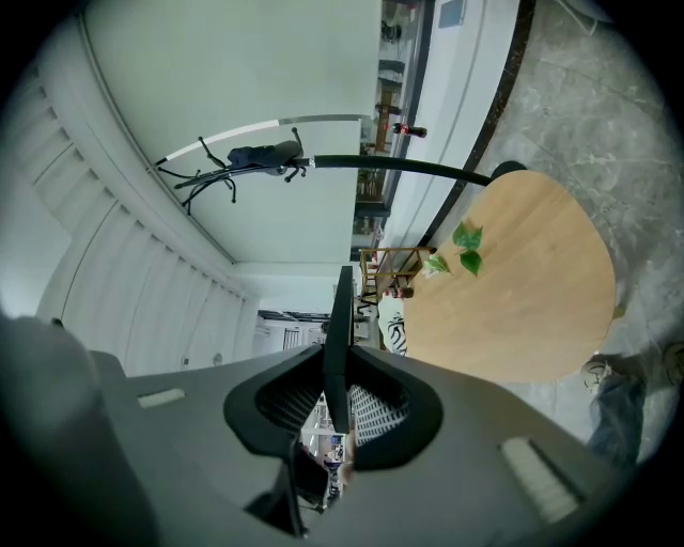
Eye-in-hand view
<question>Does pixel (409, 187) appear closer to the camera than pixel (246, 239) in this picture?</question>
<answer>yes</answer>
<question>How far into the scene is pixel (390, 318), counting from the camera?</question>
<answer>approximately 5.2 ft</answer>
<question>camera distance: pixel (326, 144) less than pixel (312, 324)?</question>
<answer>yes</answer>
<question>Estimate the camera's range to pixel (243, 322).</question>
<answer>approximately 9.5 ft</answer>
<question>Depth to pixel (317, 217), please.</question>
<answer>approximately 5.0 ft</answer>
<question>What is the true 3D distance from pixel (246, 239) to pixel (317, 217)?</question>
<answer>approximately 3.2 ft</answer>
